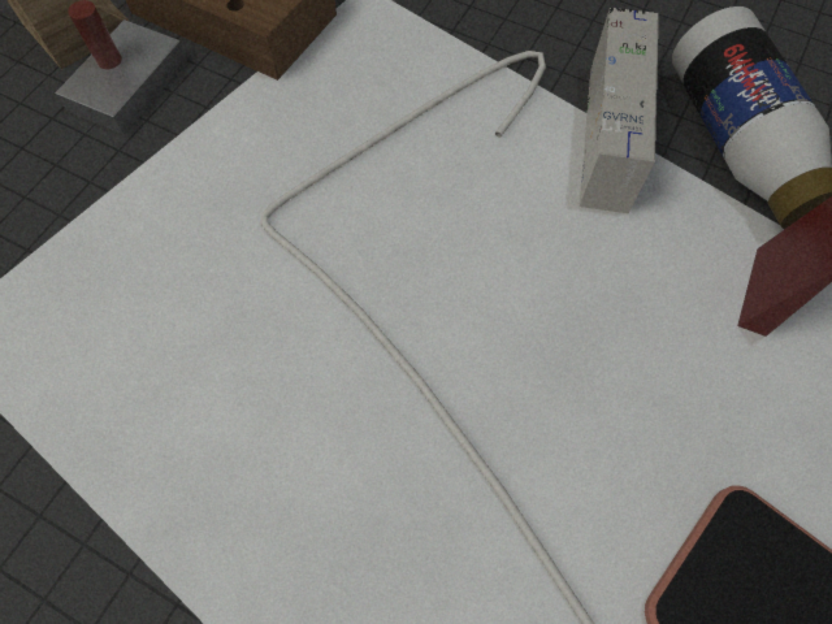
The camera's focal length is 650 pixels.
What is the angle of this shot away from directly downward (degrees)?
25 degrees.
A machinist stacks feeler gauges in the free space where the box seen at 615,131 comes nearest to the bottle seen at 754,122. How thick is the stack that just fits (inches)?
0.6 inches.
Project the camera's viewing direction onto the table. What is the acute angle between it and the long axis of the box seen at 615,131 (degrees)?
11 degrees.
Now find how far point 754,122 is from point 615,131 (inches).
2.7 inches.
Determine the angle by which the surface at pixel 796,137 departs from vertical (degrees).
64 degrees.
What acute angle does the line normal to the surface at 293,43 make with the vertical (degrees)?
90 degrees.
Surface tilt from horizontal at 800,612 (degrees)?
0 degrees.
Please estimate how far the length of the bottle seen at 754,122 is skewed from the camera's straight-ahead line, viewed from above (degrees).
13 degrees.
